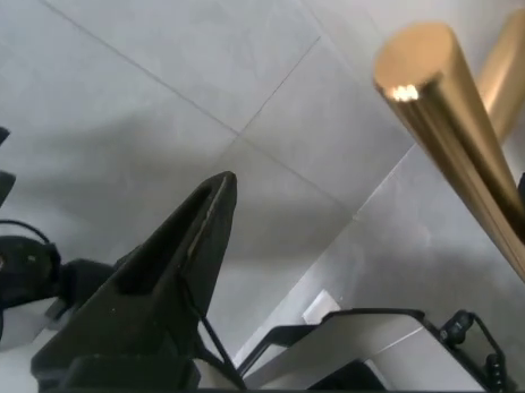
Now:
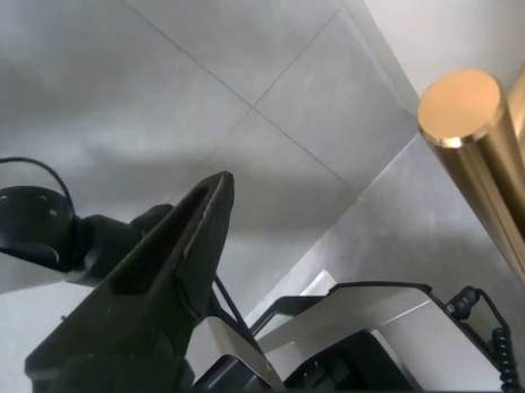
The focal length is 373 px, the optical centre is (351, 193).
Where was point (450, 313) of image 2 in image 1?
[443, 339]
